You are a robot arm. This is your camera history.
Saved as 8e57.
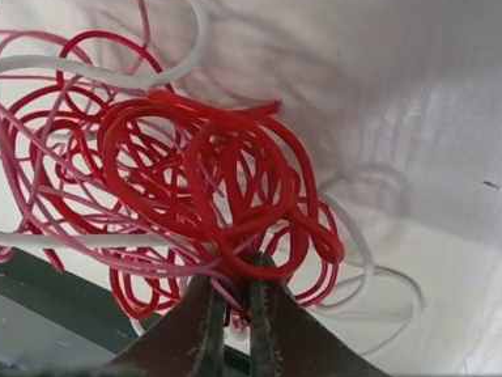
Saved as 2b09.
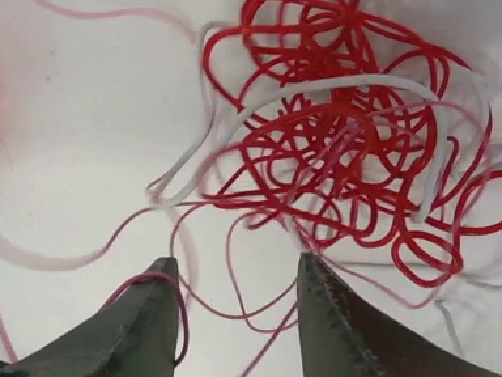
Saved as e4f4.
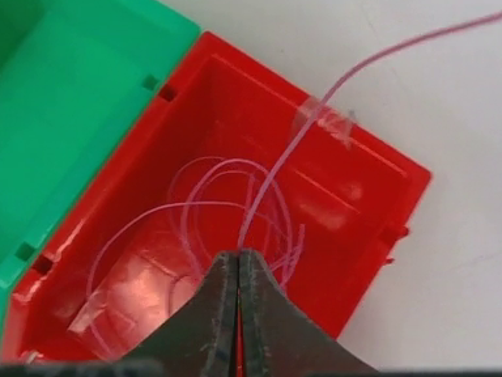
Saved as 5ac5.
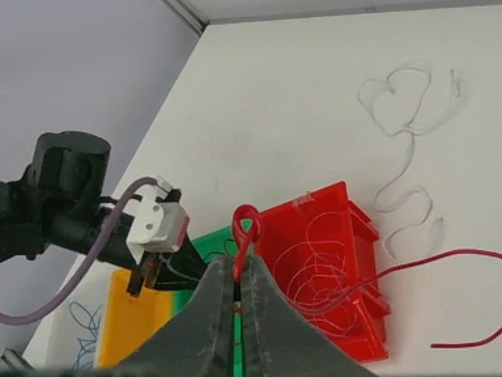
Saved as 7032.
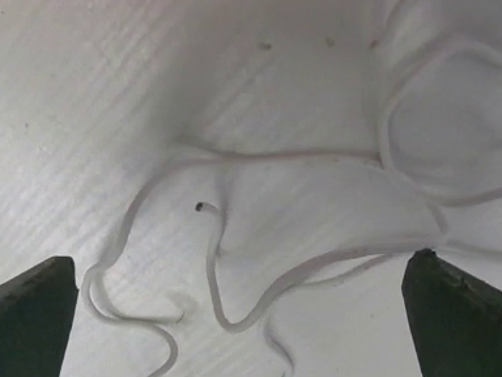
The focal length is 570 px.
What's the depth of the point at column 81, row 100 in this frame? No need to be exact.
The camera is 0.17 m from the point at column 81, row 100.

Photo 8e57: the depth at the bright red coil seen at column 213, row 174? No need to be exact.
Approximately 0.14 m.

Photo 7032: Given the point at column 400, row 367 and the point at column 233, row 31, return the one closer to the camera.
The point at column 233, row 31 is closer to the camera.

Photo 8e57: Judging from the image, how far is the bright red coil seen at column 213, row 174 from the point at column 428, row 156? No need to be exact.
Somewhere around 0.05 m.

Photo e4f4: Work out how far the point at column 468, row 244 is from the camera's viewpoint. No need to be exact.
Somewhere near 0.31 m.

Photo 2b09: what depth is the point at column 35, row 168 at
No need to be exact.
Around 0.34 m.

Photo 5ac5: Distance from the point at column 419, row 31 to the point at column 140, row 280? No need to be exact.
Around 0.49 m, point to point.

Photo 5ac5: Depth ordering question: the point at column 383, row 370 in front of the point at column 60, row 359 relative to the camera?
yep

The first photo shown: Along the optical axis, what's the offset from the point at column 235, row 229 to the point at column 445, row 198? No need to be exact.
0.02 m behind.

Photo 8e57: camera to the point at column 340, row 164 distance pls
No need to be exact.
Roughly 0.16 m from the viewpoint.

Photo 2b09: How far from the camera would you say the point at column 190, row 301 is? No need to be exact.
About 0.33 m from the camera.

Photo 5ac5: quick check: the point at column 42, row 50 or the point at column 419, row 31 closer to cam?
The point at column 419, row 31.

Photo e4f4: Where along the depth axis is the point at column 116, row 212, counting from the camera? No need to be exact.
Estimated at 0.25 m.

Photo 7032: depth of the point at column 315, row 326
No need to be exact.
The camera is 0.20 m from the point at column 315, row 326.

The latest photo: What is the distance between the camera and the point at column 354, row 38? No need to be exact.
Close to 0.15 m.

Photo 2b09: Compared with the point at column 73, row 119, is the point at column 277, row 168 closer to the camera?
yep

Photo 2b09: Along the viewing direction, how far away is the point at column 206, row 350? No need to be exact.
Roughly 0.35 m.

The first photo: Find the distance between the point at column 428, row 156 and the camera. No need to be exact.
Approximately 0.14 m.

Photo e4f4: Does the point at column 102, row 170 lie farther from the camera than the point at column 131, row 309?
nope

